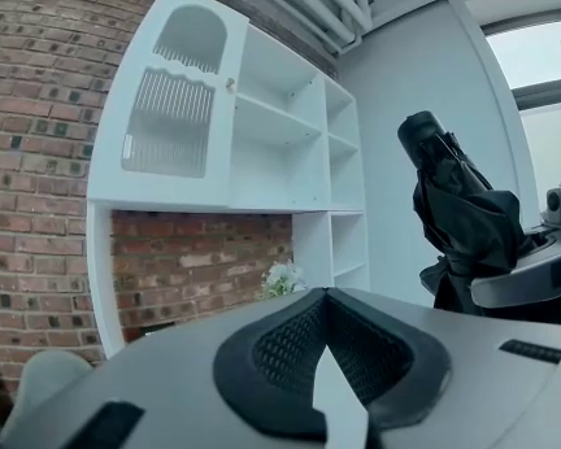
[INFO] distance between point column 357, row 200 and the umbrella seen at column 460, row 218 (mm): 875
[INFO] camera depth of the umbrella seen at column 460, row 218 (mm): 95
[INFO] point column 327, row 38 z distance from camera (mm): 996
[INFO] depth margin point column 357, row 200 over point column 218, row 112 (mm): 471
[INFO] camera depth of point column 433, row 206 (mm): 120
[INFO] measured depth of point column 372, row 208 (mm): 1135
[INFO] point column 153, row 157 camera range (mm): 374
